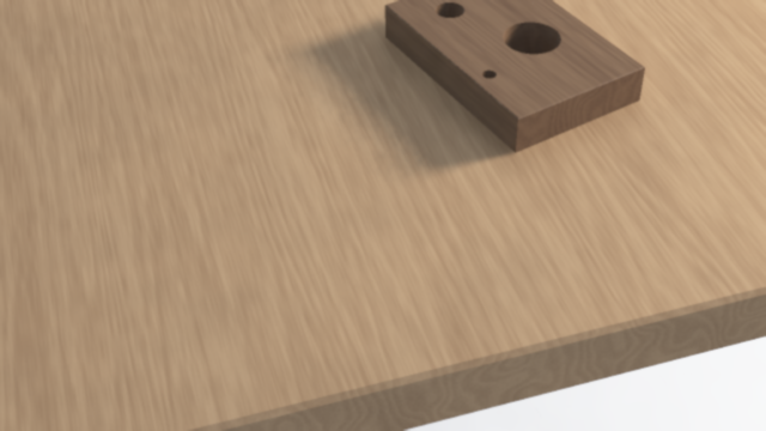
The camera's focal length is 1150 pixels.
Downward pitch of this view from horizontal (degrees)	42
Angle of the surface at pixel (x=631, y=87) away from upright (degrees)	0
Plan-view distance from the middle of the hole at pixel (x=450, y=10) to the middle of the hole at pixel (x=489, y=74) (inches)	2
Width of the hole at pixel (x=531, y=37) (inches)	1
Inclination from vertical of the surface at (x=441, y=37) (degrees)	90
